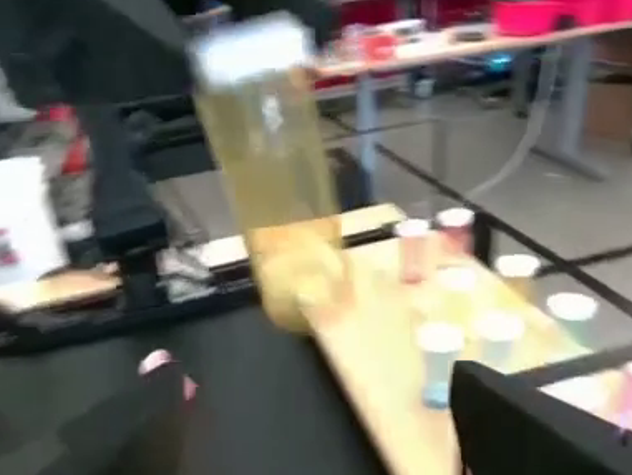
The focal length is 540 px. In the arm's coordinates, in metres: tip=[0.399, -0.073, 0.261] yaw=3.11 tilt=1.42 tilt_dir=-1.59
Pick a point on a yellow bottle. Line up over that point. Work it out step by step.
Yellow bottle: pixel (252, 57)
Where the gripper would land: below the image
Error right in the image ≈ -0.004 m
Error up in the image ≈ 0.027 m
Image right, in the arm's axes = (cos(yaw), sin(yaw)) = (cos(3.11), sin(3.11)) = (-1.000, 0.032)
Image up, in the arm's axes = (-sin(yaw), cos(yaw)) = (-0.032, -1.000)
Move = error right · image right + error up · image up = -0.004 · (-1.000, 0.032) + 0.027 · (-0.032, -1.000) = (0.003, -0.027) m
New position = tip + move = (0.399, -0.073) + (0.003, -0.027) = (0.402, -0.100) m
Distance to move = √(0.003² + (-0.027)²) = 0.027 m
Lined up before moving (within 0.02 m)? 0.027 ≥ 0.02, so no
